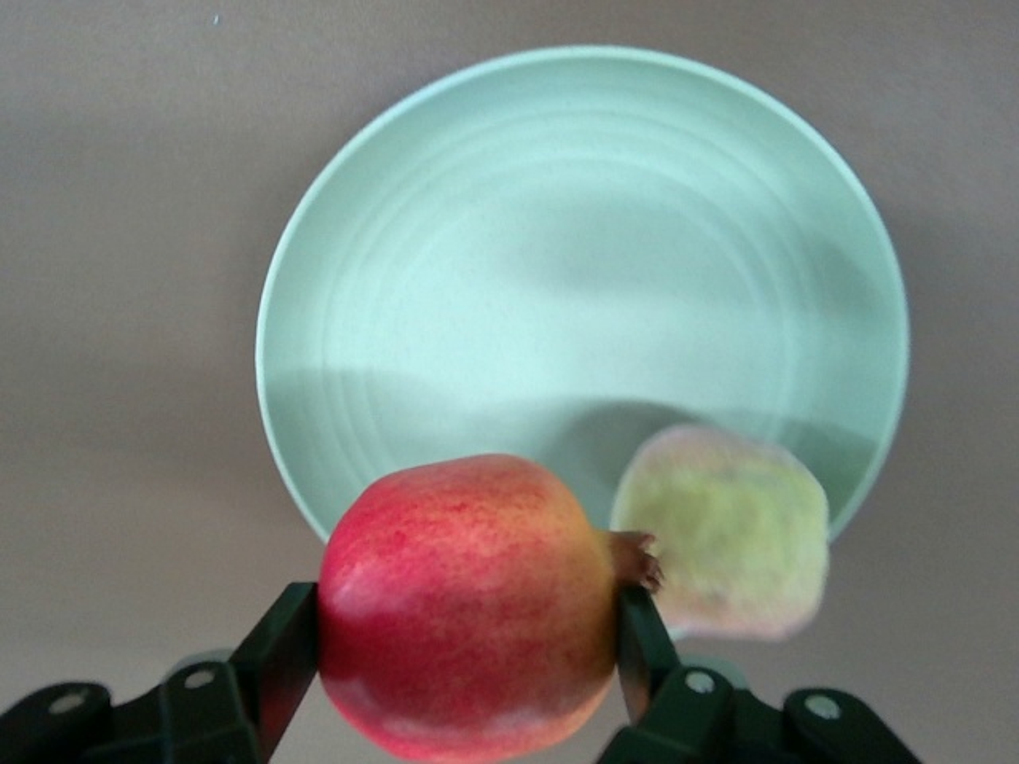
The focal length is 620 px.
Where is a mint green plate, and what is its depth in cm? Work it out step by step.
Position in the image: (578, 250)
Edge pixels: (265, 292), (903, 292)
Size in the image = 903 - 265 = 638 px
Real size ≈ 21.4 cm
Depth = focal length * real size / size in the image = 620 * 21.4 / 638 = 20.8 cm
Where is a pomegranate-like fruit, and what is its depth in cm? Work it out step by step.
Position in the image: (468, 581)
Edge pixels: (329, 541), (609, 681)
Size in the image = sqrt((609 - 329)^2 + (681 - 541)^2) = 313 px
Real size ≈ 6.9 cm
Depth = focal length * real size / size in the image = 620 * 6.9 / 313 = 13.7 cm
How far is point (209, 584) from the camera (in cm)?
28.7
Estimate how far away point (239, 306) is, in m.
0.24
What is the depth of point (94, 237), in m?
0.23
